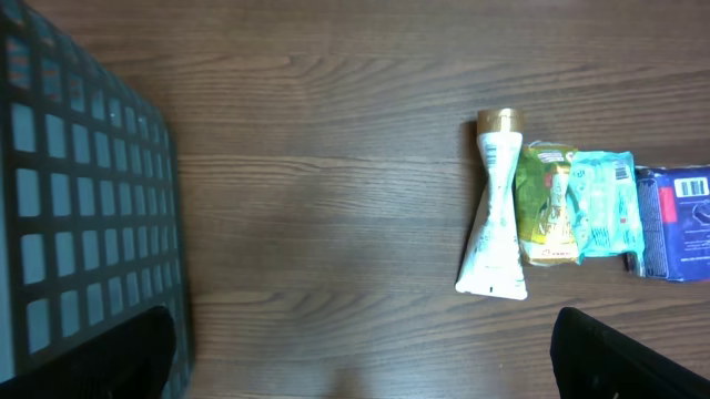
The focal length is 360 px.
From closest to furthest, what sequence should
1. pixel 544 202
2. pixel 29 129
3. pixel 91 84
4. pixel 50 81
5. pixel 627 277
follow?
1. pixel 29 129
2. pixel 50 81
3. pixel 91 84
4. pixel 544 202
5. pixel 627 277

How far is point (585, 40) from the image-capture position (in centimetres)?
44.1

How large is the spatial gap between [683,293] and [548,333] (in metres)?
0.171

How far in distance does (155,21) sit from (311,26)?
194 mm

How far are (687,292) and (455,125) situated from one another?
0.344 meters

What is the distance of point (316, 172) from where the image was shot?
43.6 cm

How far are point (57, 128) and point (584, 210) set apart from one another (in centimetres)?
48.9

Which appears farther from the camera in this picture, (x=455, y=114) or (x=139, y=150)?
(x=455, y=114)

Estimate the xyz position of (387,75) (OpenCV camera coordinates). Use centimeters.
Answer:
(3.8, -15.3, 44.0)

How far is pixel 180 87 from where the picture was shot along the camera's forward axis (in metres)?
0.440

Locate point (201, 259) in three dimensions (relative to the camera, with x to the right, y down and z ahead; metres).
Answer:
(-0.187, 0.071, 0.432)

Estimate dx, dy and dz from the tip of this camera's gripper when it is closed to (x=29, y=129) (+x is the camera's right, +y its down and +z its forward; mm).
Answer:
(-183, -74, 105)

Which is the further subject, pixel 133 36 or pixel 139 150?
pixel 133 36

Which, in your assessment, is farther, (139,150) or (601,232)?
(601,232)

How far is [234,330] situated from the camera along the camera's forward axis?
16.91 inches

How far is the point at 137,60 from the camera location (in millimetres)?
442

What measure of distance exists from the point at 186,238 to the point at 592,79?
1.749 ft

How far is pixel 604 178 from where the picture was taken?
408 mm

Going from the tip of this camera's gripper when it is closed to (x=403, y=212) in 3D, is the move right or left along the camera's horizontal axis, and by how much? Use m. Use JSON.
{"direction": "right", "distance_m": 0.057}

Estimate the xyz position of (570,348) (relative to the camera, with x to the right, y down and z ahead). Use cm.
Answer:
(5.1, 3.5, 8.4)

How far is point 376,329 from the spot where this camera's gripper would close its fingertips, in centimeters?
35.6

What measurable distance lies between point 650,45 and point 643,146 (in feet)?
0.414

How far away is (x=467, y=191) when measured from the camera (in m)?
0.434

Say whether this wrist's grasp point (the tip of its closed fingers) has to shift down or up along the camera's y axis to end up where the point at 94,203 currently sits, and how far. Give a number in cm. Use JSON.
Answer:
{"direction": "up", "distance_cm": 3.2}

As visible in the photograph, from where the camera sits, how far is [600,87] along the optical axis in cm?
43.9

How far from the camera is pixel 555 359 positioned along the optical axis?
0.301 ft

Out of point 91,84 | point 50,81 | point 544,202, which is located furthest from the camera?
point 544,202
